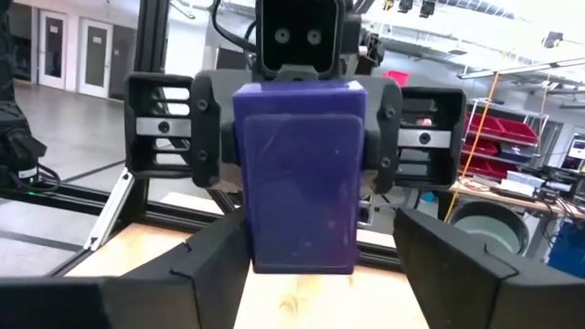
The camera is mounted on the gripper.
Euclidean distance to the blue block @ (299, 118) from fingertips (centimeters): 4.4
